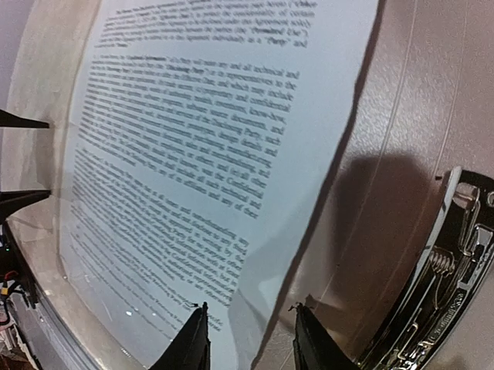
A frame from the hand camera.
what's the side-to-side gap from the fingers to the metal clip near (455, 262)
Answer: 2.8 inches to the right
from the fingertips, is the printed sheet near (193, 153) under 2 inches away
Answer yes or no.
Answer: no
How much up or down, in end-effector terms, separates the jaws' aim from the metal clip near (455, 262)?
Answer: 1.3 inches up
